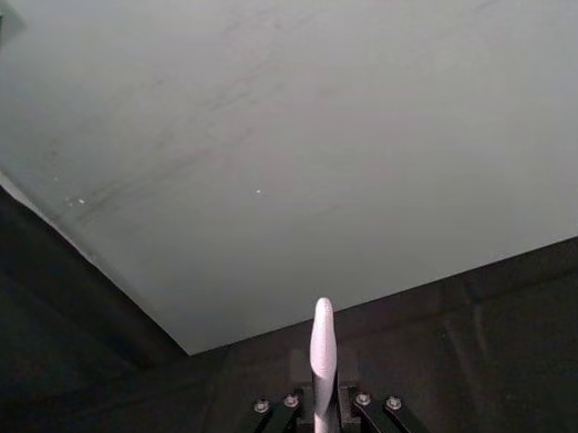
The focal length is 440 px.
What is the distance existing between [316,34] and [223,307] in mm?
593

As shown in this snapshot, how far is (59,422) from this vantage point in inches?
24.26

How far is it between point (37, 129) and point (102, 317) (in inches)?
15.69

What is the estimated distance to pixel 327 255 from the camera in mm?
815

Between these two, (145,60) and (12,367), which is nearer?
(145,60)

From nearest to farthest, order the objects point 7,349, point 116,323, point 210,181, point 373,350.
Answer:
point 373,350 < point 210,181 < point 7,349 < point 116,323

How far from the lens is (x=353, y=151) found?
0.685 m

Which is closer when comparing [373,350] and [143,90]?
[373,350]

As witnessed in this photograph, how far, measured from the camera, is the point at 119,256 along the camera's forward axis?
2.954 ft

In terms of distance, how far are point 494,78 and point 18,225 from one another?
84.7 cm

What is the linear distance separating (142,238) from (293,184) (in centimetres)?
33.6

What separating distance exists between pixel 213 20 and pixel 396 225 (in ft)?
1.446

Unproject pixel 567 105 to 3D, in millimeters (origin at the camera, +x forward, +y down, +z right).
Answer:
(597, -155, 390)

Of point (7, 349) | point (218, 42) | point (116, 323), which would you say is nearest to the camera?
point (218, 42)

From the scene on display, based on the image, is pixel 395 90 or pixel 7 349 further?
pixel 7 349

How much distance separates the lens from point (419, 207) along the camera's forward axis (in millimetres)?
728

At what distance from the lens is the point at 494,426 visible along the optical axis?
0.971ft

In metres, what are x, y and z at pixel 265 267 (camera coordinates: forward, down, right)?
(0.856, 0.099, -0.046)

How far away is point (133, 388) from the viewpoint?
0.568 meters

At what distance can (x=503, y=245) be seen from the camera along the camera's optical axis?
0.749 metres

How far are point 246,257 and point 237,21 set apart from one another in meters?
0.432

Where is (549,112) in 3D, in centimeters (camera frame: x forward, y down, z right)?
(60.6, -14.8, 37.0)

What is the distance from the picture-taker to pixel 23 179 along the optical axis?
0.822 metres
